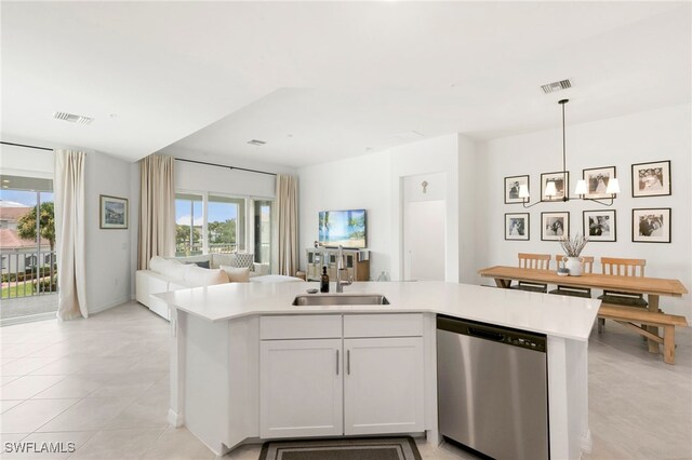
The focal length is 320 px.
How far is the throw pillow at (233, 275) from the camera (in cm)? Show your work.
Opposite edges: (219, 268), (249, 271)
Actual size ≈ 38.6 cm
Size in the image = sqrt((249 - 219)^2 + (271 - 268)^2) = 30 px
Depth = focal length * actual size / size in the image = 320 * 38.6 / 30 = 411.7 cm
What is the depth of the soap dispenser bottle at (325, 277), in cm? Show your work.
Opposite edges: (325, 266), (324, 292)
Actual size ≈ 19.9 cm
Size in the image = sqrt((325 - 324)^2 + (292 - 266)^2) = 26 px
Depth = focal length * actual size / size in the image = 320 * 19.9 / 26 = 244.9 cm
